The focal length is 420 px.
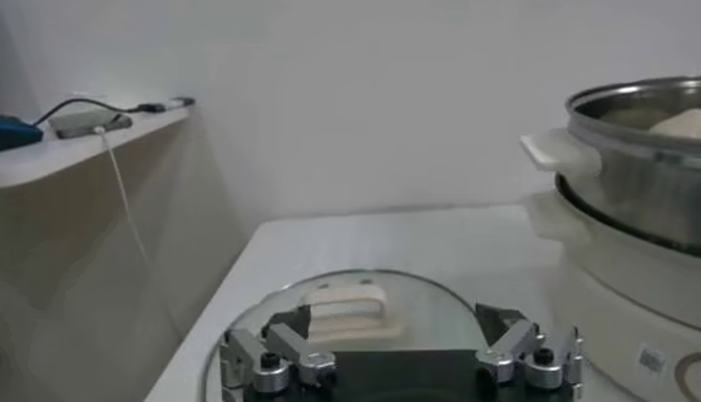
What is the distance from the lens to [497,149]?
67.0 centimetres

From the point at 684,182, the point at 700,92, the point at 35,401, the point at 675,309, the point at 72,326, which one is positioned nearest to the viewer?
the point at 684,182

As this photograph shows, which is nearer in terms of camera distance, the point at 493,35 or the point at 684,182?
the point at 684,182

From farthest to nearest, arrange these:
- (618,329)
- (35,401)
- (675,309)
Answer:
(35,401) → (618,329) → (675,309)

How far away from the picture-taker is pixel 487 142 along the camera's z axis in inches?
26.28

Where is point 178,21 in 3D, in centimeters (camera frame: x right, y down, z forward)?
(-26.3, -27.4, 65.5)

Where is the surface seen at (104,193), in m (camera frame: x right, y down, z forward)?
(-0.449, -0.013, 0.773)

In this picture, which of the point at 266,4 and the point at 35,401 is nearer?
the point at 266,4

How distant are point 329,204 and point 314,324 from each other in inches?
13.83

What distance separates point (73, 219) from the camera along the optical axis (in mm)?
799

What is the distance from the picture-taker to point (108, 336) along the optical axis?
2.949ft

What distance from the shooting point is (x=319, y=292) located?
0.399m

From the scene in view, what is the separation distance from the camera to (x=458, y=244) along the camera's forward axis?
23.11 inches

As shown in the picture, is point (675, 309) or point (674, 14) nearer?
point (675, 309)

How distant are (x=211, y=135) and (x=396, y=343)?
1.589 ft

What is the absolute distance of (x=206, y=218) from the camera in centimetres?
77.2

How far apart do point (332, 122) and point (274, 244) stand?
220 millimetres

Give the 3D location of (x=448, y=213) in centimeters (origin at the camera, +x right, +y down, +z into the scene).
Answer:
(16.4, 2.1, 68.8)

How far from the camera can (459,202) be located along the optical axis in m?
0.708

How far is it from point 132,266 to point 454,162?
649mm

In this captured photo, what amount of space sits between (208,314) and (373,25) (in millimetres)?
464

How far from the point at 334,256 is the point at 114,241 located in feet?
1.561

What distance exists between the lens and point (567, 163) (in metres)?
0.304
